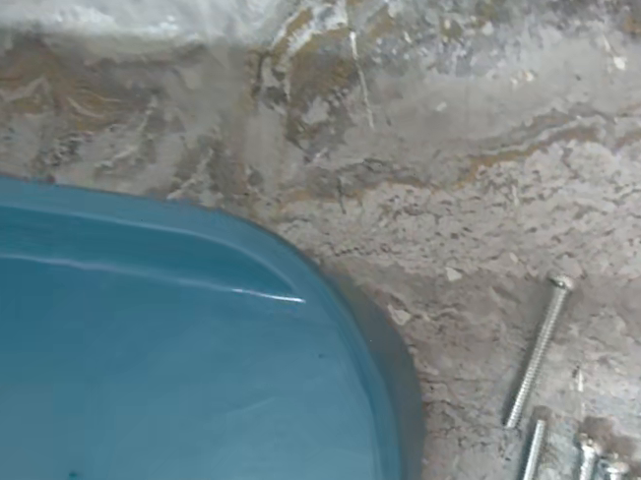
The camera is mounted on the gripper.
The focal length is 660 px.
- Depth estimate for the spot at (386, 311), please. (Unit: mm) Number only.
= 193
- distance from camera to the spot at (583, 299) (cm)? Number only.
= 17.1
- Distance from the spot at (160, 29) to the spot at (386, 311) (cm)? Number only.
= 10.5
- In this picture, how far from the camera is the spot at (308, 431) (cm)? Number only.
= 19.9
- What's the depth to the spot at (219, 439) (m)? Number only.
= 0.209
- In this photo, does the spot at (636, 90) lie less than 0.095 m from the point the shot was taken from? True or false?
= False
